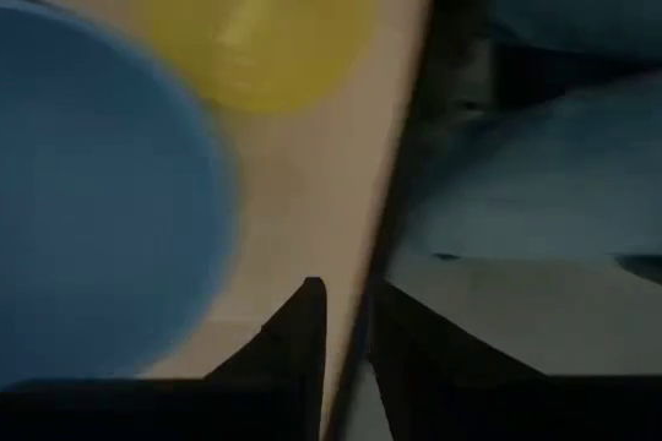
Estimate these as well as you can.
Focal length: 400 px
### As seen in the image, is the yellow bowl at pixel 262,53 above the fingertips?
yes

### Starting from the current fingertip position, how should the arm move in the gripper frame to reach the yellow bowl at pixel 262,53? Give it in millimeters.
left by 40 mm, then up by 71 mm, then forward by 156 mm

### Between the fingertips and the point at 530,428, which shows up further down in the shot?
the point at 530,428

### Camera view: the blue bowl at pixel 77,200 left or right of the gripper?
left

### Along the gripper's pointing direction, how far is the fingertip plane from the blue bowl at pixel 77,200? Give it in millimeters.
123 mm

